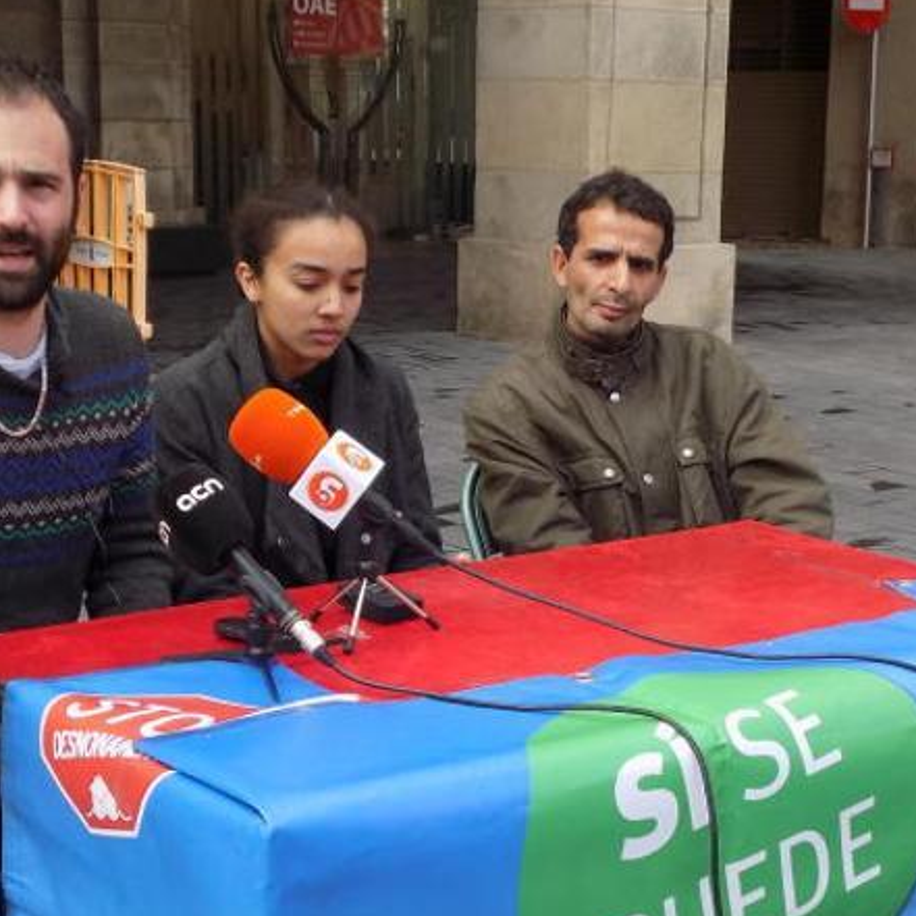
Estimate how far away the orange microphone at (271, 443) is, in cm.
230.7
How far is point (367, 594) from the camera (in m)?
2.369
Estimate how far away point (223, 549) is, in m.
2.447
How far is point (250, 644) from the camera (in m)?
2.168
